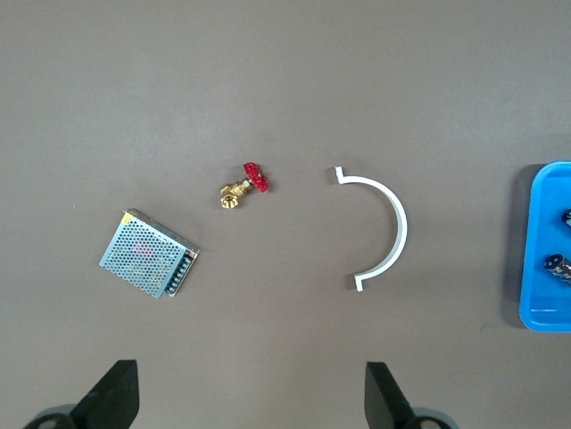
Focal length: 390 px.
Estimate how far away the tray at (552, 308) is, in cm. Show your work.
Real span ≈ 26.3 cm
Edges: (555, 162), (555, 331)
Span in pixels = 331 - 162 = 169 px
Distance = focal length × real span / span in pixels = 390 × 26.3 / 169 = 60.7 cm
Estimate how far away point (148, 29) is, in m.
0.579
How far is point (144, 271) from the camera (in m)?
0.618
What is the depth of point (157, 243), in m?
0.603
